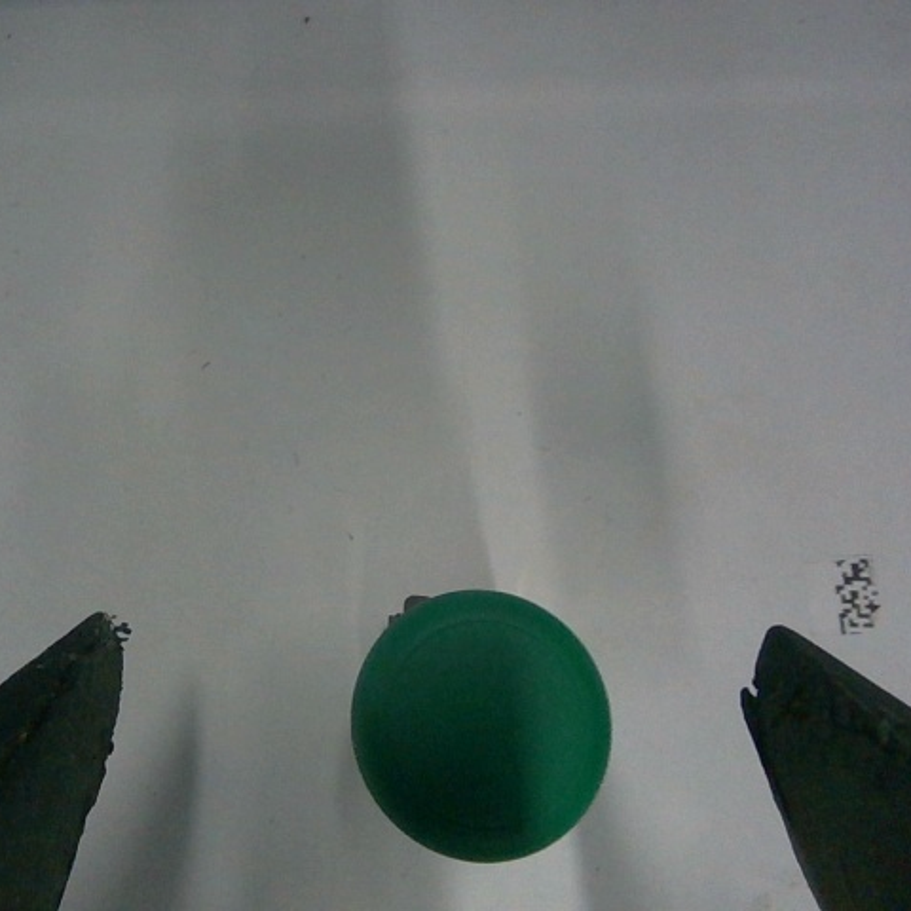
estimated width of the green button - 3.7 centimeters
